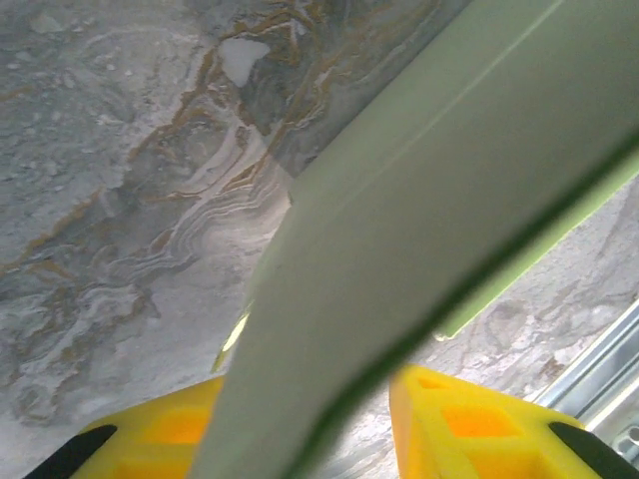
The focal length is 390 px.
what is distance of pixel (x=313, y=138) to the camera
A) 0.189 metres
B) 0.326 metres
A
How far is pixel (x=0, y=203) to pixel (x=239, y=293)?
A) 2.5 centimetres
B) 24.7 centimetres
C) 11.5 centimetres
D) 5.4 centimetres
C
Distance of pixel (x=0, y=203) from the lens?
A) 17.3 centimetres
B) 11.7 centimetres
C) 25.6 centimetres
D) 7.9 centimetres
A
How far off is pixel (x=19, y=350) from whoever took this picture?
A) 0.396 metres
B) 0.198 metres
B
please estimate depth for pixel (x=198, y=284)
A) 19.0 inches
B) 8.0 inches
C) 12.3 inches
B
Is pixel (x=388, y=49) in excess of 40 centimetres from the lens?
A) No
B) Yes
A
